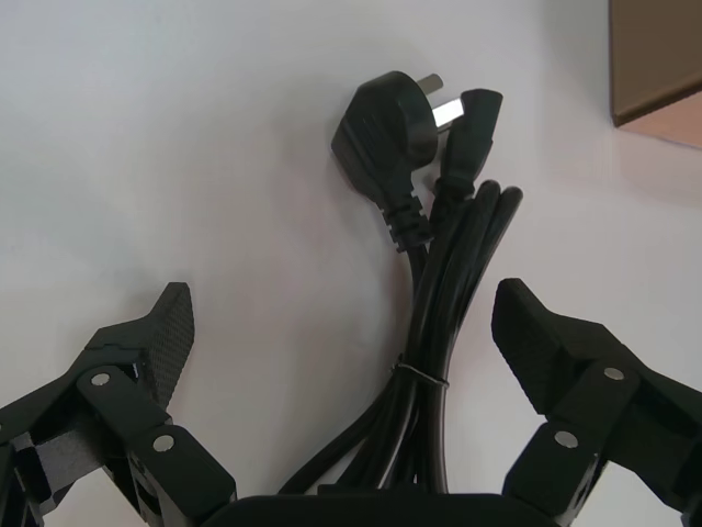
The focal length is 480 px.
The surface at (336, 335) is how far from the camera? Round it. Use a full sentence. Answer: The camera depth at the surface at (336, 335) is 7 in.
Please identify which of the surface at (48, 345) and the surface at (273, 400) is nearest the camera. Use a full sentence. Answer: Between the surface at (48, 345) and the surface at (273, 400), the one closer to the camera is the surface at (48, 345).
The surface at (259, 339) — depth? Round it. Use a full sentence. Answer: From the viewpoint of this photo, the surface at (259, 339) is 6 in away.
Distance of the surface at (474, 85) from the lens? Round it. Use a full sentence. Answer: The camera is separated from the surface at (474, 85) by 8 in.
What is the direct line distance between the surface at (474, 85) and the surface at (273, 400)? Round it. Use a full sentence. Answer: The segment joining the surface at (474, 85) and the surface at (273, 400) has a length of 6 in.
